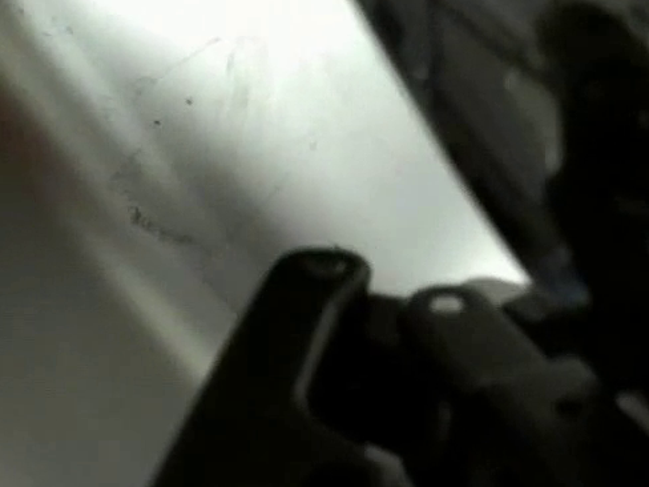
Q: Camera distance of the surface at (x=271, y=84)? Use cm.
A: 39.2 centimetres
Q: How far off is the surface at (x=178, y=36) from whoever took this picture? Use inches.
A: 15.5 inches
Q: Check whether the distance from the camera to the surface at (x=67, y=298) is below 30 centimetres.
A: no
